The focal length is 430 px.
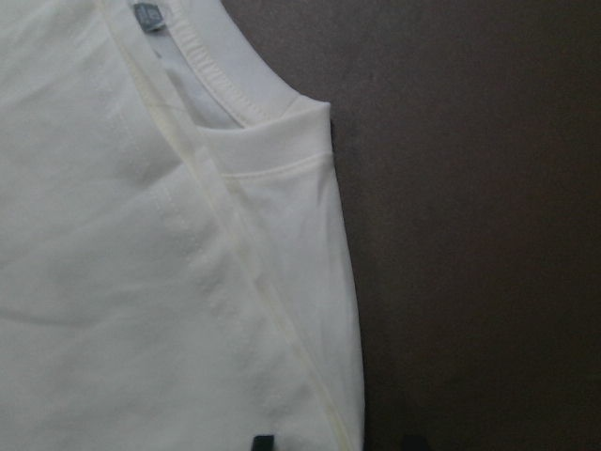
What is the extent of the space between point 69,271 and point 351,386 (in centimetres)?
12.4

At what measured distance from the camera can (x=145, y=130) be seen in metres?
0.19

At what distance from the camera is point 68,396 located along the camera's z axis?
169 millimetres

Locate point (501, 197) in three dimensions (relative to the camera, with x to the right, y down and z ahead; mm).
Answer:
(79, -10, 172)

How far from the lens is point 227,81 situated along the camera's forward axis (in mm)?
194

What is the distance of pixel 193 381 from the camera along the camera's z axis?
6.52 inches

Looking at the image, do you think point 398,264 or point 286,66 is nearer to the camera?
point 398,264

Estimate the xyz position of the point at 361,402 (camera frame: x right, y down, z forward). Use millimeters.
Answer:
(21, 64, 156)

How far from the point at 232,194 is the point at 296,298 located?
50mm

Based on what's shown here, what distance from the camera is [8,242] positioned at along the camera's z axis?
0.19m

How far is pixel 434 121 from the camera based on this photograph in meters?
0.18

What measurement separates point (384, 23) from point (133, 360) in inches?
7.01

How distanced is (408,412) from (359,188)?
0.09 m

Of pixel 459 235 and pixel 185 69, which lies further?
pixel 185 69

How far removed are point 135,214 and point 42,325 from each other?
0.06 metres

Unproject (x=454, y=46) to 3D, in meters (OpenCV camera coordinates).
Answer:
(0.066, -0.077, 0.189)

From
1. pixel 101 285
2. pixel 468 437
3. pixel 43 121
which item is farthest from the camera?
pixel 43 121

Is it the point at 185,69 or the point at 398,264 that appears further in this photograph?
the point at 185,69

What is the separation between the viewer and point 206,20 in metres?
0.20

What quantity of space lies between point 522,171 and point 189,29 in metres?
0.16

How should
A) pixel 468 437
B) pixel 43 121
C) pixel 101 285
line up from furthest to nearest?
pixel 43 121, pixel 101 285, pixel 468 437

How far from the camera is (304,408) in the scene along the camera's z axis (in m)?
0.16

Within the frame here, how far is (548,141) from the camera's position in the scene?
0.17 metres
